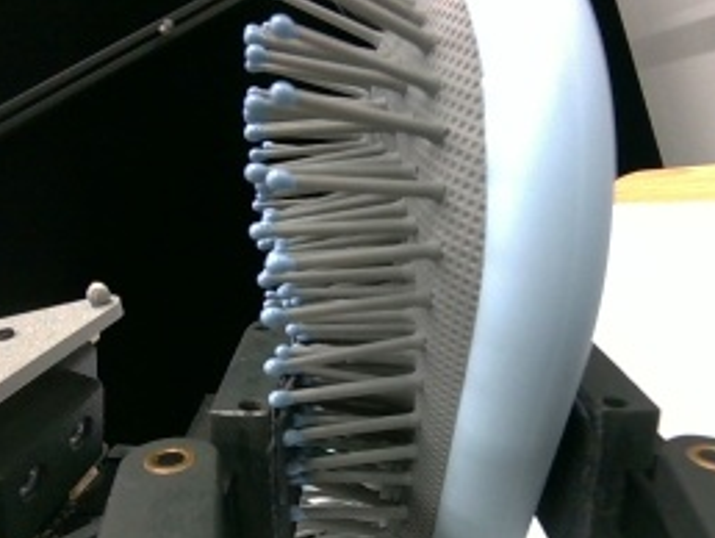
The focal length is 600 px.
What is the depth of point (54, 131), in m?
1.040
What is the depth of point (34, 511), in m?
0.147
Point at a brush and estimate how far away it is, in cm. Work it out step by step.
Location: (428, 131)
Edge pixels: (261, 320), (594, 320)
Size in pixels = 594 - 261 = 333 px
True size ~ 4.4 cm
Distance from the camera = focal length * true size / size in pixels = 600 * 4.4 / 333 = 7.9 cm
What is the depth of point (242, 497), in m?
0.079
